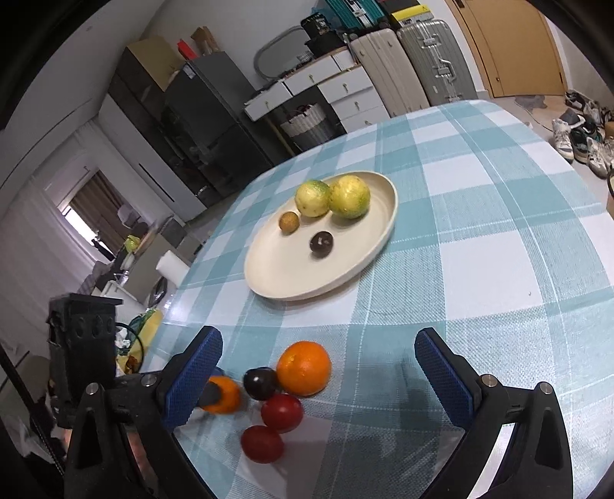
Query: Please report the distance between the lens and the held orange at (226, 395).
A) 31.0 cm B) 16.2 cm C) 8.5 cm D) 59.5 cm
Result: B
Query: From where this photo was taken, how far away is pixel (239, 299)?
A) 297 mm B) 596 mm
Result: A
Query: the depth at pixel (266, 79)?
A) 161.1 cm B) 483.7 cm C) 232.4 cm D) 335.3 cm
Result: A
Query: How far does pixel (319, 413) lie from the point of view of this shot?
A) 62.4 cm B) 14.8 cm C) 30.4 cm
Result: B
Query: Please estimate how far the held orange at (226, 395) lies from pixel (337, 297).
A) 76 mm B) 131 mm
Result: B
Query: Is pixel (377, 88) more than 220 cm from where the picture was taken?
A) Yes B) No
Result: B
